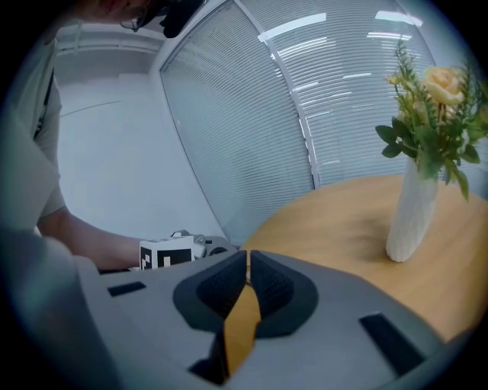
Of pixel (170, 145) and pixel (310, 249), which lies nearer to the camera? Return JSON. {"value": "pixel (310, 249)"}
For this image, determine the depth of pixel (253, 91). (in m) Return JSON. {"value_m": 0.578}
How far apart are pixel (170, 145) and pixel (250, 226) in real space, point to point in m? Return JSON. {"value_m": 1.279}
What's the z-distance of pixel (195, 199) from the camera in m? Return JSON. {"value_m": 1.322}
